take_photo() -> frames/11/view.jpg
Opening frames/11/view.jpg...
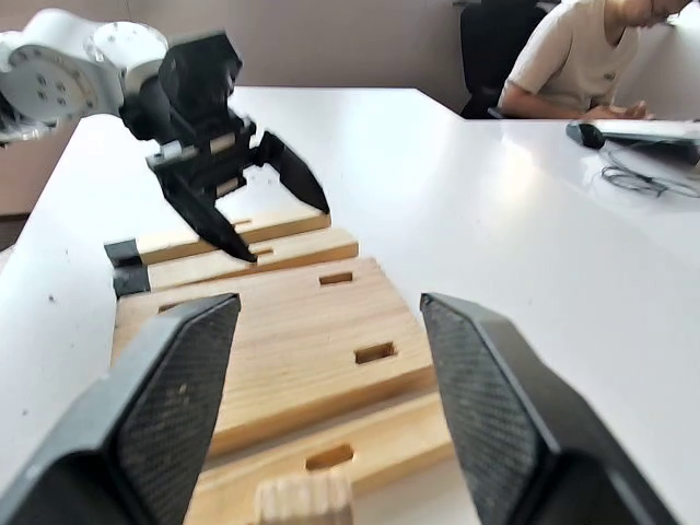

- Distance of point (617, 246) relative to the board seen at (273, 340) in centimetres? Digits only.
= 47.2
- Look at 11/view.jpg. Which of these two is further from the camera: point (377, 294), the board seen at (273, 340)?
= point (377, 294)
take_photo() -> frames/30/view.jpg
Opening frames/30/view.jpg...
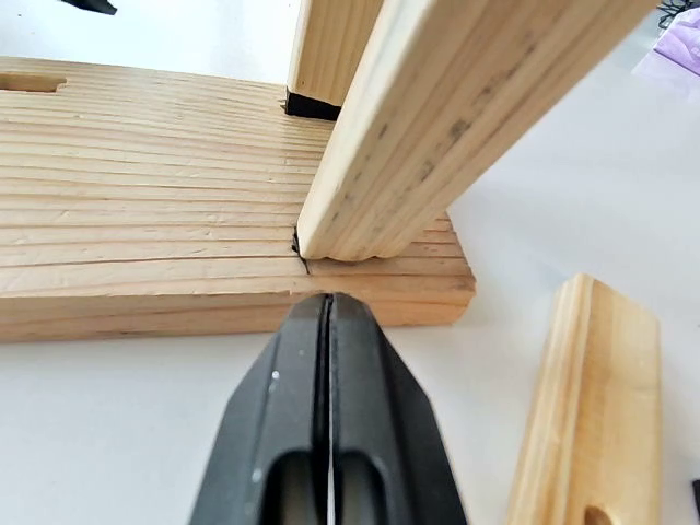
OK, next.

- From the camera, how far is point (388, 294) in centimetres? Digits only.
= 11.7
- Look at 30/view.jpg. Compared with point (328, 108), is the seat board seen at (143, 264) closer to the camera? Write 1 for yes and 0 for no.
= 1
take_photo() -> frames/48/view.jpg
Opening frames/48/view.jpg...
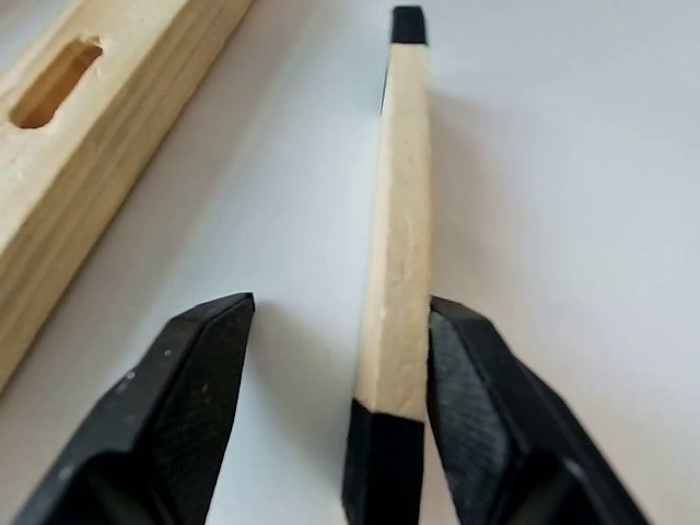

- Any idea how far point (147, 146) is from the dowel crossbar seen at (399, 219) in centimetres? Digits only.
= 8.1
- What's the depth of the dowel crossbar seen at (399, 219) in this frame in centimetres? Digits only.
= 8.0
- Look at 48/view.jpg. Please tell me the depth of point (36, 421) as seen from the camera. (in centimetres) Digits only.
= 8.2
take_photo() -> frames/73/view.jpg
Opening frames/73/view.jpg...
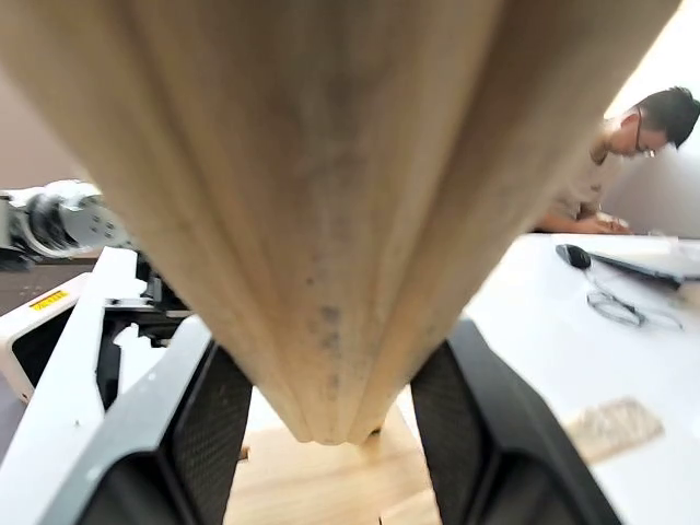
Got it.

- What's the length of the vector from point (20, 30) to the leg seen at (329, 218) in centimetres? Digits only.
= 4.8
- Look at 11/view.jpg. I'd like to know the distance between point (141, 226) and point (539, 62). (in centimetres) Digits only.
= 130.1
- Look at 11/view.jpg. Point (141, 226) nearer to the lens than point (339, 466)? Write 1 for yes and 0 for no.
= 0
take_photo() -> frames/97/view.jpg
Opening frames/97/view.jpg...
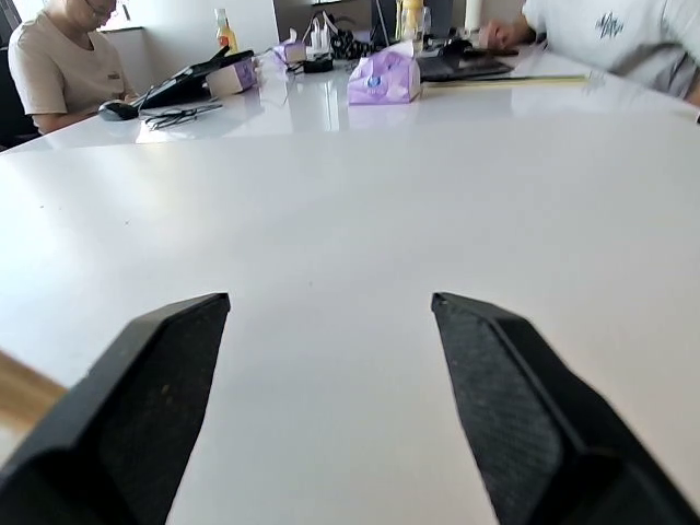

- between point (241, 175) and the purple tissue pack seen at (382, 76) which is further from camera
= purple tissue pack seen at (382, 76)
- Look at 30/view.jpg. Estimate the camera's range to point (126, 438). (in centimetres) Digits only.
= 9.6
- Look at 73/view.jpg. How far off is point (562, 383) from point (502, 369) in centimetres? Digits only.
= 51.5
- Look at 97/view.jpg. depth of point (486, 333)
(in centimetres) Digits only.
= 7.2
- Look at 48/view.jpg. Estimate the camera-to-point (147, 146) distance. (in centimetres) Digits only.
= 10.2
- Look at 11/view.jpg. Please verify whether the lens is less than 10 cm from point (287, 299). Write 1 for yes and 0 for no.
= 0
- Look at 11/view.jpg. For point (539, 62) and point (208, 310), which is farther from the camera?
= point (539, 62)
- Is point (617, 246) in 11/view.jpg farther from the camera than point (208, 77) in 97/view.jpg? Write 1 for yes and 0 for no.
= 0
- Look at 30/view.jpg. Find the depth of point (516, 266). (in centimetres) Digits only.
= 17.1
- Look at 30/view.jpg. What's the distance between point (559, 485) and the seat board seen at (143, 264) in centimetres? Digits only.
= 14.2
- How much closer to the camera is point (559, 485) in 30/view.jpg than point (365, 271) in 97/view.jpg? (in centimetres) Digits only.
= 12.1
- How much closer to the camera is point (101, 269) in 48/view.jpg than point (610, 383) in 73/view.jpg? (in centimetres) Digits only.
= 39.2
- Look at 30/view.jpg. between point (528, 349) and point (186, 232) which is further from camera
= point (528, 349)
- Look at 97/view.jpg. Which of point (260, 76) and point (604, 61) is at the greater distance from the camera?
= point (260, 76)
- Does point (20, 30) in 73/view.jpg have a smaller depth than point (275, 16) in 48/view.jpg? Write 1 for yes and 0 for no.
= 1
